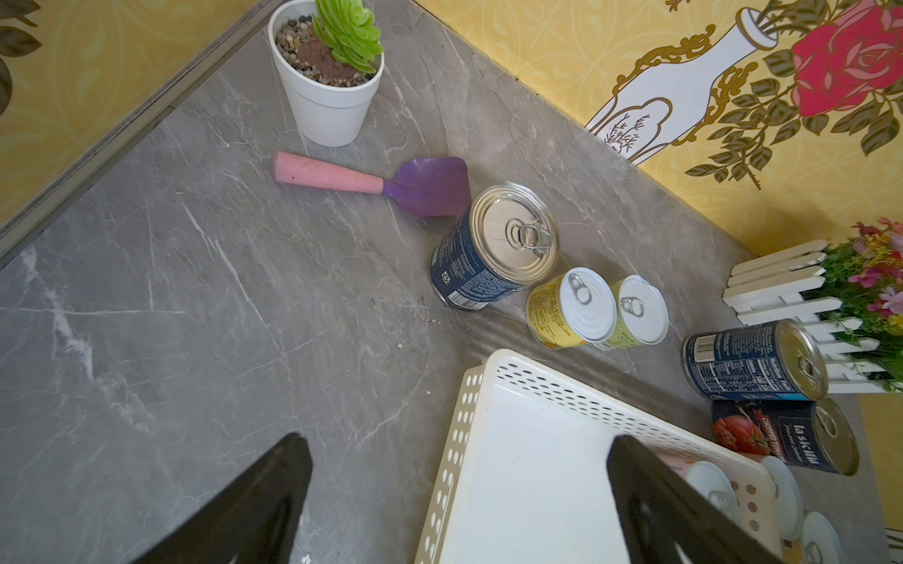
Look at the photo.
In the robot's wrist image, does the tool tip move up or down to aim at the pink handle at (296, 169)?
Up.
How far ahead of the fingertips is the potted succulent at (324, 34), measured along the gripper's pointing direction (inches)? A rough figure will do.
9 inches.
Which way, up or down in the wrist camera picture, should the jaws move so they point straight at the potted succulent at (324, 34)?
Up.
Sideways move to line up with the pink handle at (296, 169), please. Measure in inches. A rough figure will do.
6 inches to the left.
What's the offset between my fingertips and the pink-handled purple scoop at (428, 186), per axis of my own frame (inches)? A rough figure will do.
1 inch to the left; 0 inches up; 12 inches forward.
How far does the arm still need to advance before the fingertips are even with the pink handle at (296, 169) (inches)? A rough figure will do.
9 inches.
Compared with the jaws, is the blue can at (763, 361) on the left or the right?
Right.
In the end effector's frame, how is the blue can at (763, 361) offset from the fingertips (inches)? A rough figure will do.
The TCP reaches the blue can at (763, 361) after a tool-frame translation of 14 inches to the right, 6 inches down and 8 inches forward.
